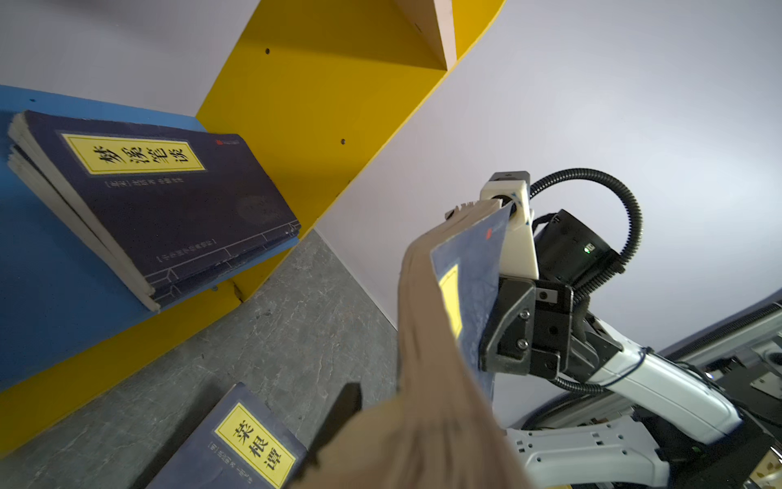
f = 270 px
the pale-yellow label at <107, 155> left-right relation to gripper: Left.
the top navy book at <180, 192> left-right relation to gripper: Left.
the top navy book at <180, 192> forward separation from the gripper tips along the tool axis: 16.8 centimetres.
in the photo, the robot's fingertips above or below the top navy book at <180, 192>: Below.
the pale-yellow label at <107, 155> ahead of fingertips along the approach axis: 14.7 centimetres.
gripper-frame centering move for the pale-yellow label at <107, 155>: Left 21.4 centimetres, up 4.9 centimetres.
